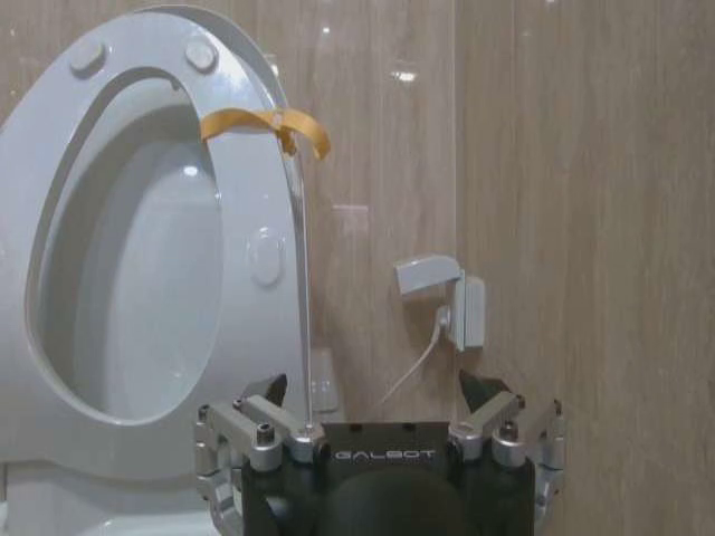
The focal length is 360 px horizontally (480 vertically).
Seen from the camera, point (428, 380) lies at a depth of 688 millimetres.
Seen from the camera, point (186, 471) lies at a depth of 389 millimetres.
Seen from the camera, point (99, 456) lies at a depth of 374 millimetres.
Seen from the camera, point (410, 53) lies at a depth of 711 millimetres.
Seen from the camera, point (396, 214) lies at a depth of 694 millimetres.
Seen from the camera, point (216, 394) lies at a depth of 367 millimetres.
